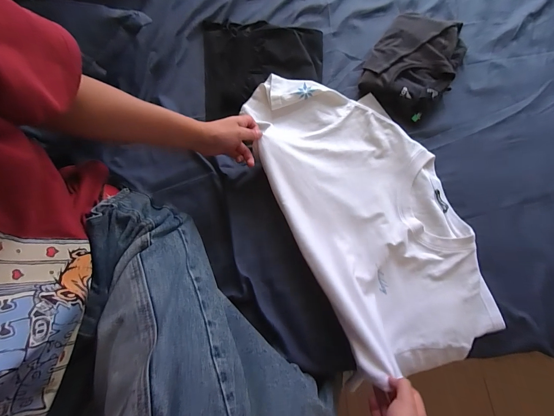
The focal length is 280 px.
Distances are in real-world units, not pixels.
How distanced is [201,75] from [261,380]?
605mm

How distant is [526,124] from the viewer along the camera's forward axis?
577mm

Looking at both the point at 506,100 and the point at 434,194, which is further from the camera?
the point at 506,100

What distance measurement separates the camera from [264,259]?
530mm

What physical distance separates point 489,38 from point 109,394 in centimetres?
94.2

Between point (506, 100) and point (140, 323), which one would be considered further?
point (506, 100)

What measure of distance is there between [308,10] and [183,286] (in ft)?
2.235

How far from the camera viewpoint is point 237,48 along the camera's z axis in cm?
63.1

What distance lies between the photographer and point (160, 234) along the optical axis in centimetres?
39.5

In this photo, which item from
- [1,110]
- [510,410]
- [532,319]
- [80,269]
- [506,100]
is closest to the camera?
[1,110]

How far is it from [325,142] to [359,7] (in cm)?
36.3

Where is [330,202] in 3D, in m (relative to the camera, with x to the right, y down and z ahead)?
(0.106, -0.010, 0.544)

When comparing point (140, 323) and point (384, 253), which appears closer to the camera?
point (140, 323)

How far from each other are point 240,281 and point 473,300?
41.4 centimetres

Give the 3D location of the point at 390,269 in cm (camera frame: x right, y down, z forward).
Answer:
(21.3, 11.6, 52.2)

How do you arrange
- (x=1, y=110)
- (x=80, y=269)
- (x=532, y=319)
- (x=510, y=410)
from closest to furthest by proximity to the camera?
(x=1, y=110) → (x=80, y=269) → (x=532, y=319) → (x=510, y=410)

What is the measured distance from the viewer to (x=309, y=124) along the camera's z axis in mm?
596

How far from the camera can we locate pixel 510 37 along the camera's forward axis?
2.054ft

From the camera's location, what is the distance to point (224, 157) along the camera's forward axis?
586 mm

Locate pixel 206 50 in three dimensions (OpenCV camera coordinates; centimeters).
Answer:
(-16.3, -36.4, 63.9)

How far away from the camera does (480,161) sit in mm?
569

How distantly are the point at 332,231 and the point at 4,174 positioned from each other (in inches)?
17.77

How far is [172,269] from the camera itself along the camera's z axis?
1.194ft
